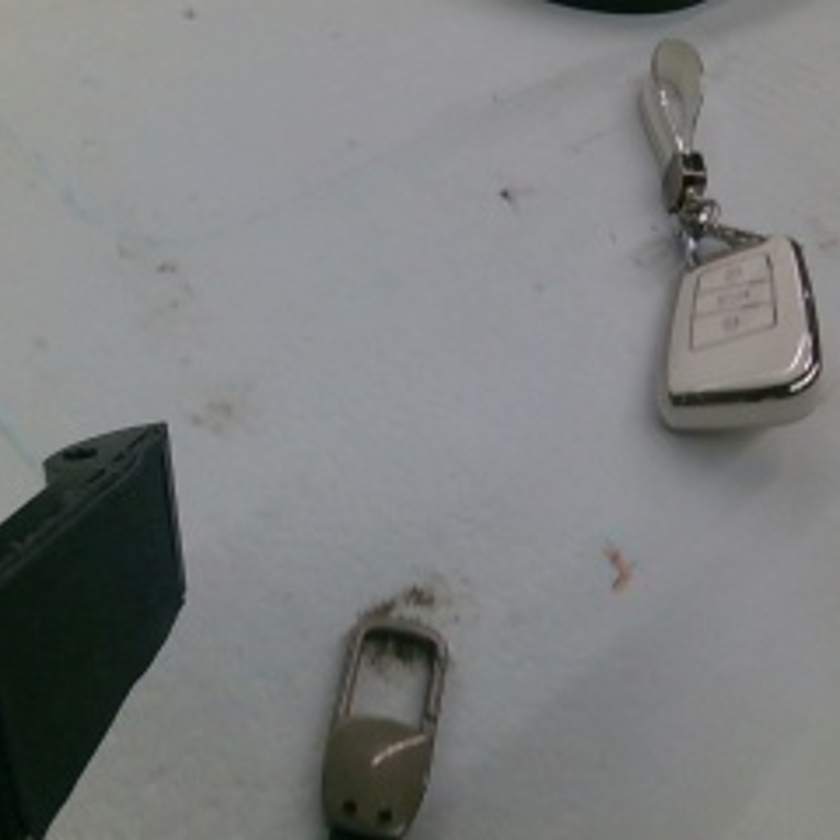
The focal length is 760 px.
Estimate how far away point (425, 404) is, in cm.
20.6
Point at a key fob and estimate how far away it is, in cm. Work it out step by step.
Location: (743, 369)
Edge pixels: (670, 334), (817, 334)
Size in pixels = 817 − 670 = 147 px
Actual size ≈ 3.7 cm
Depth = focal length × actual size ÷ size in pixels = 760 × 3.7 ÷ 147 = 19.1 cm
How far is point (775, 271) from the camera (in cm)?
21.6
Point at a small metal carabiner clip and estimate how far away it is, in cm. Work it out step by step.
Location: (376, 761)
Edge pixels: (334, 721), (431, 736)
Size in pixels = √((431 − 334)² + (736 − 721)²) = 98 px
Actual size ≈ 2.0 cm
Depth = focal length × actual size ÷ size in pixels = 760 × 2.0 ÷ 98 = 15.5 cm
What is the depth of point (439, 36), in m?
0.315
